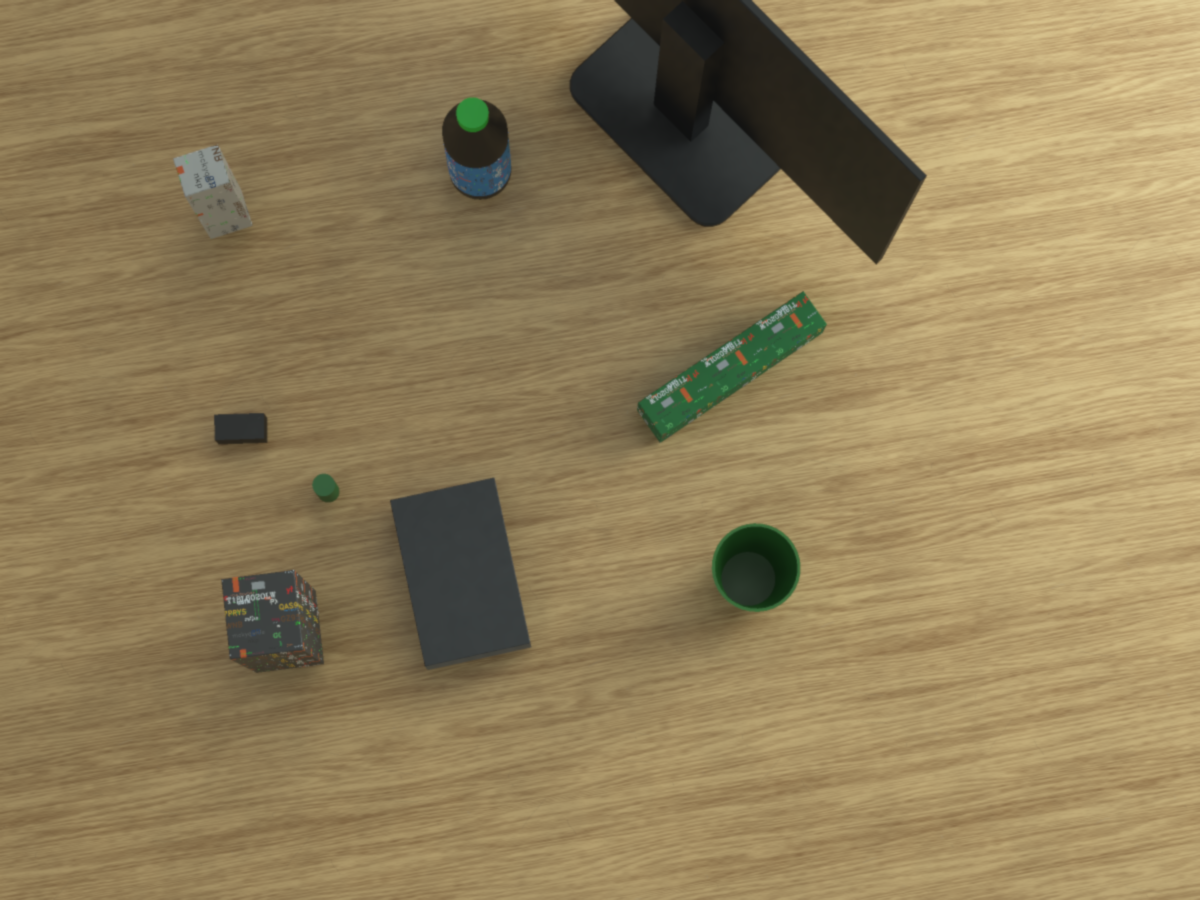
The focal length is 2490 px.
How far is the monitor at column 741, row 118 from me, looking through this camera? Answer: 2.43 metres.
Calculate the distance from the surface at column 660, row 52 to the cylinder at column 325, row 488. Answer: 0.53 metres.
what depth is the box at column 731, row 367 at Answer: 2.47 metres.
